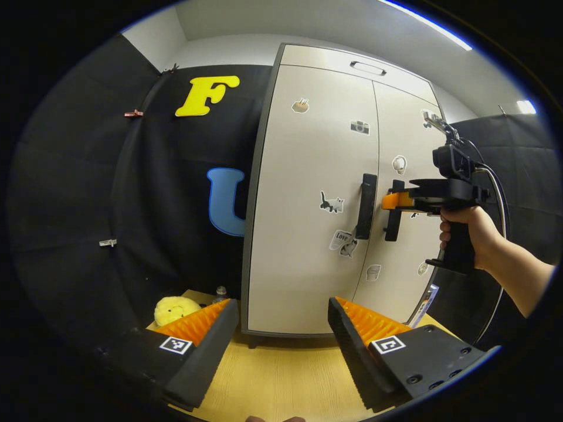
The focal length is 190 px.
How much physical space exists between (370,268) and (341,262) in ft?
0.262

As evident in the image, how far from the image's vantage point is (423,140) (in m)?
0.358

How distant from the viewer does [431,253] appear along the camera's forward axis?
378 mm

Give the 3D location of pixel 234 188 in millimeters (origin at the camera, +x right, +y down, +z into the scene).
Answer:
(-187, -104, 734)

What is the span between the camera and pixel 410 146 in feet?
1.185

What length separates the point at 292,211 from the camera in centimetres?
37.5

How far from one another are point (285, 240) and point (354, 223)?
0.153 metres

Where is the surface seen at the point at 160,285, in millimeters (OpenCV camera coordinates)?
(-614, 424, 738)

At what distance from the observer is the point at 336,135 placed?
1.189ft

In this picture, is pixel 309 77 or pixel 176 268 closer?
pixel 309 77

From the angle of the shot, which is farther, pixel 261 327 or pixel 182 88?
pixel 182 88

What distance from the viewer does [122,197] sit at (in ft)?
2.237

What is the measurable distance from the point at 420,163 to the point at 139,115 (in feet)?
3.934

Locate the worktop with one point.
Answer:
[282, 375]

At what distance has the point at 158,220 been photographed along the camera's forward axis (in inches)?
28.15

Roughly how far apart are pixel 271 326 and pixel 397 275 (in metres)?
0.364

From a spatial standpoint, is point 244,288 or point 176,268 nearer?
point 244,288

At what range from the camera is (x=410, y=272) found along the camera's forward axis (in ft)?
1.261
